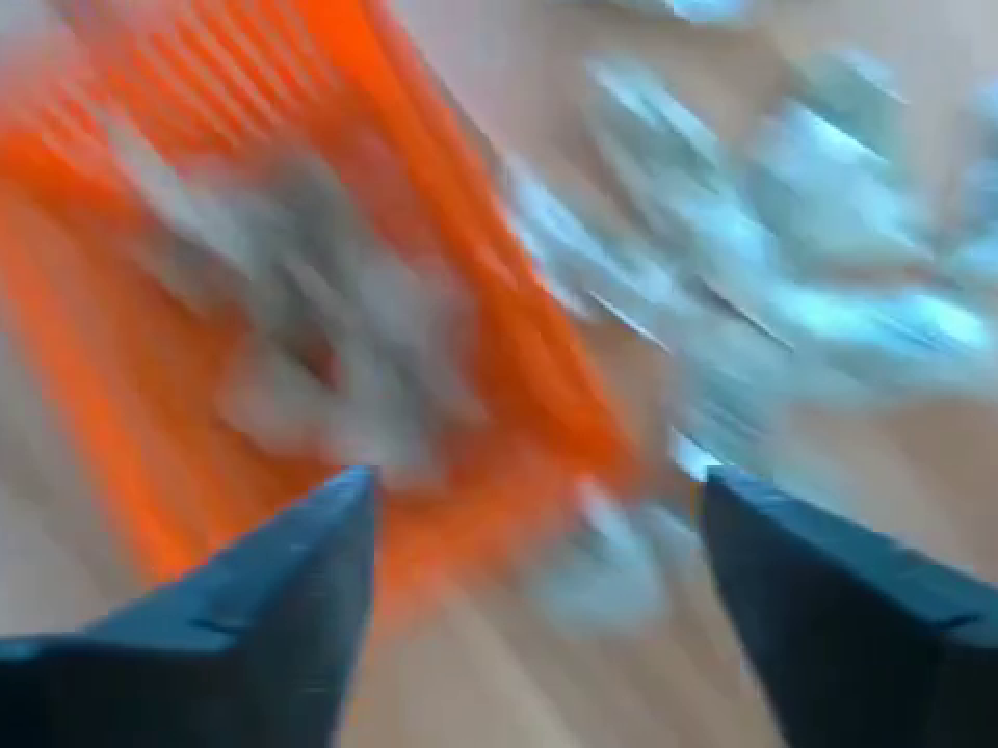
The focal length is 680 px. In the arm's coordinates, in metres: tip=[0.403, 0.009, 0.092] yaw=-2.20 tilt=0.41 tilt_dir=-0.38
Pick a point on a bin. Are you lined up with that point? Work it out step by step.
Bin: at (277, 310)
Where the gripper would land: (552, 448)
Error right in the picture: about -0.083 m
Error up in the picture: about 0.041 m
Picture right, in the arm's axes = (cos(yaw), sin(yaw)) = (cos(-2.20), sin(-2.20)) = (-0.589, -0.808)
Picture up, in the arm's axes = (-sin(yaw), cos(yaw)) = (0.808, -0.589)
Move = error right * picture right + error up * picture up = -0.083 * (-0.589, -0.808) + 0.041 * (0.808, -0.589) = (0.082, 0.043) m
Goal = tip + move = (0.403, 0.009) + (0.082, 0.043) = (0.485, 0.052) m
Length of the move = sqrt(0.082^2 + 0.043^2) = 0.093 m
Lined up (within 0.02 m)? 0.093 >= 0.02, so no
